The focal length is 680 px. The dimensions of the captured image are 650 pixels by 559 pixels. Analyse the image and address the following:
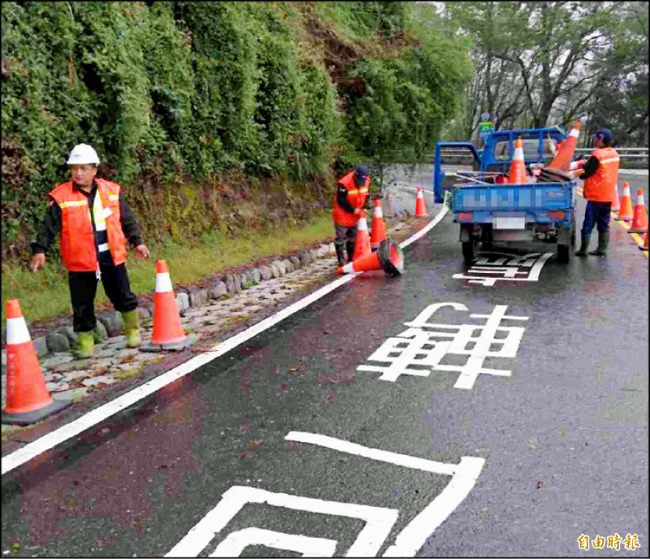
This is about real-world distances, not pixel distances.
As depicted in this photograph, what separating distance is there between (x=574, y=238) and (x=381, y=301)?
4983mm

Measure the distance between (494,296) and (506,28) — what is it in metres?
6.30

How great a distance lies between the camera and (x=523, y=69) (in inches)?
84.8

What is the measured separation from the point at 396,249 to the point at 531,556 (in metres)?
6.73

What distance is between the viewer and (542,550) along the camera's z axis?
291 cm

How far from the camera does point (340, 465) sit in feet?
12.5

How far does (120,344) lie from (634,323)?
5154 mm

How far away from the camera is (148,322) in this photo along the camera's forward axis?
6957mm

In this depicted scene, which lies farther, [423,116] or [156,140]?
[423,116]

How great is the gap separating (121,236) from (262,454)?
287 cm

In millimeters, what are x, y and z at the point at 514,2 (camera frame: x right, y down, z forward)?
(411, -600, 1473)

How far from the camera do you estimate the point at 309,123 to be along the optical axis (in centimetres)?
1258

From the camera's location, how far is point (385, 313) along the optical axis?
7.22 metres

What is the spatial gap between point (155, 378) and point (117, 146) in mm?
3715

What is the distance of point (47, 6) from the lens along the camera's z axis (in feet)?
14.8

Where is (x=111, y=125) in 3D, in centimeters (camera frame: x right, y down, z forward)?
(-243, -176, 776)

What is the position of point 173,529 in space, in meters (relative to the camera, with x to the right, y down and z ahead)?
(-0.71, 1.18, 3.21)

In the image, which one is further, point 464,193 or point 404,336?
point 464,193

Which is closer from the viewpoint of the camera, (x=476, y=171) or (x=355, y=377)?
(x=355, y=377)

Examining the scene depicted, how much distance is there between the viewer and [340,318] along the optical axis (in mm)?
7074

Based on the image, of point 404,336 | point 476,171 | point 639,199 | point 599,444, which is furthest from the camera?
point 639,199

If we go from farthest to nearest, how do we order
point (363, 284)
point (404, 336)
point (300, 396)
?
1. point (363, 284)
2. point (404, 336)
3. point (300, 396)

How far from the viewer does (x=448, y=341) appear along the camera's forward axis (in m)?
6.05
